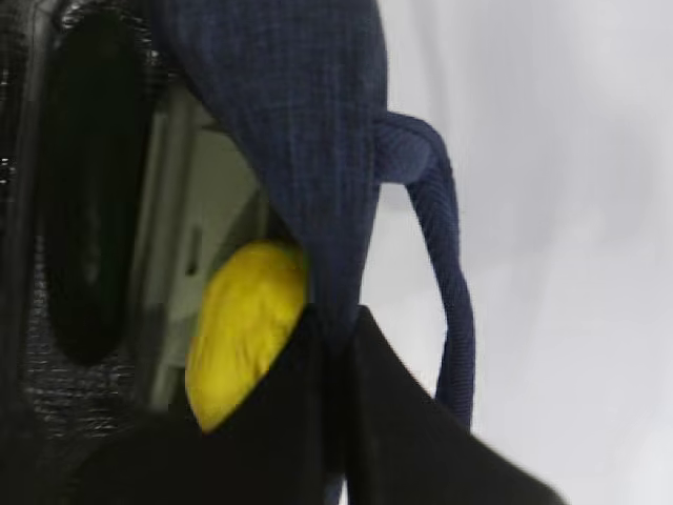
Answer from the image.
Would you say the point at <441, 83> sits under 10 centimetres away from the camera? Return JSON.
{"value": false}
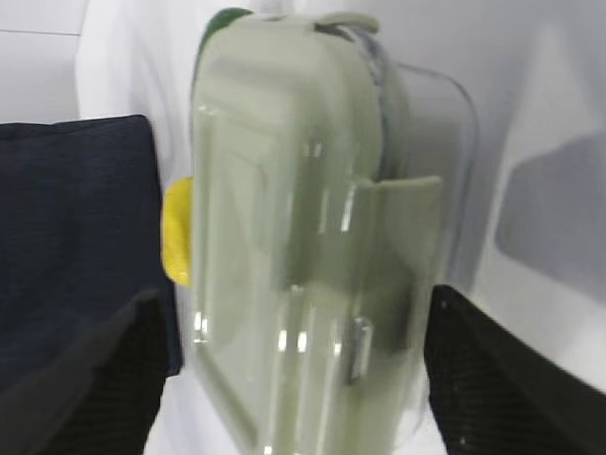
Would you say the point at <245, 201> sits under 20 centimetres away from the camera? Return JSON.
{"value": true}
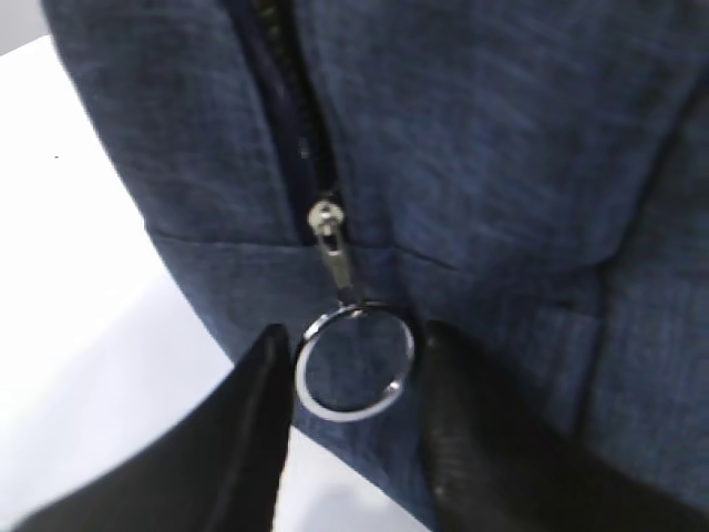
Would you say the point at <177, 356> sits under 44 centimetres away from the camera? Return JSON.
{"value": true}
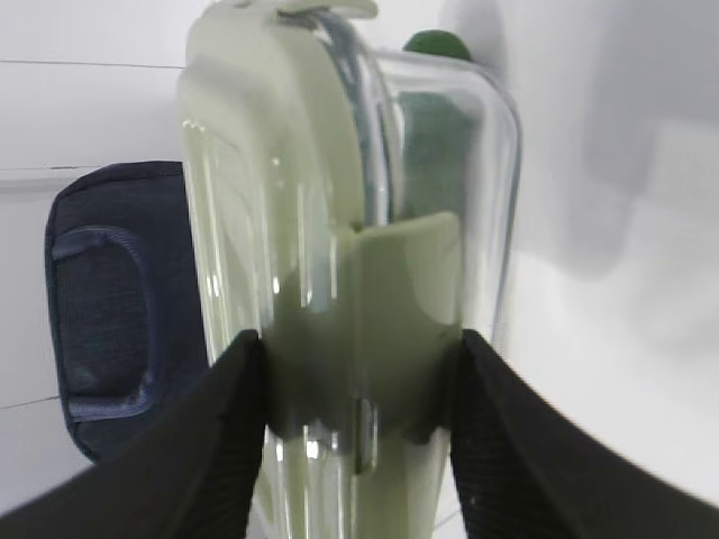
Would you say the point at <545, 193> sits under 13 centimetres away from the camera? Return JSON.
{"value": false}
